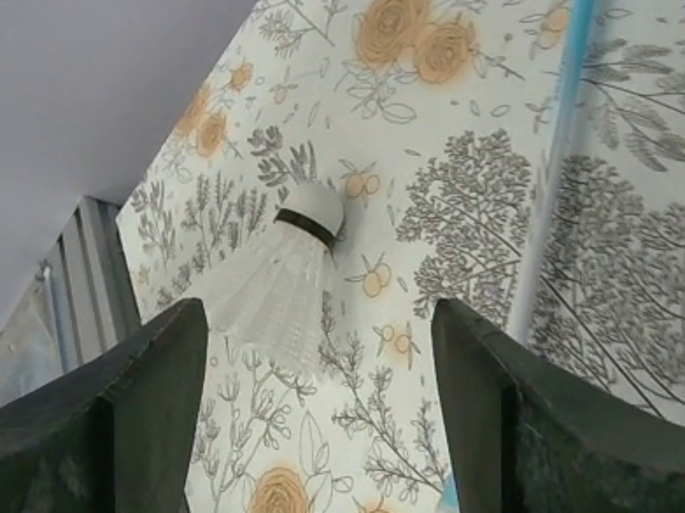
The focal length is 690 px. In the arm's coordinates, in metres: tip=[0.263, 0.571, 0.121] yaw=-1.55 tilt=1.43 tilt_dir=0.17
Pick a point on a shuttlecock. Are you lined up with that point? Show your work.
Shuttlecock: at (263, 300)
Going straight down, the gripper lands at: (555, 394)
Offset right in the image: about -0.089 m
Offset up in the image: about 0.047 m
Image right, in the arm's axes = (cos(yaw), sin(yaw)) = (cos(-1.55), sin(-1.55)) = (0.021, -1.000)
Image up, in the arm's axes = (-sin(yaw), cos(yaw)) = (1.000, 0.021)
Move = offset right * image right + offset up * image up = -0.089 * (0.021, -1.000) + 0.047 * (1.000, 0.021) = (0.045, 0.090) m
New position = tip + move = (0.263, 0.571) + (0.045, 0.090) = (0.308, 0.661) m
Distance to move = sqrt(0.045^2 + 0.090^2) = 0.101 m
Lined up (within 0.02 m)? 0.101 >= 0.02, so no
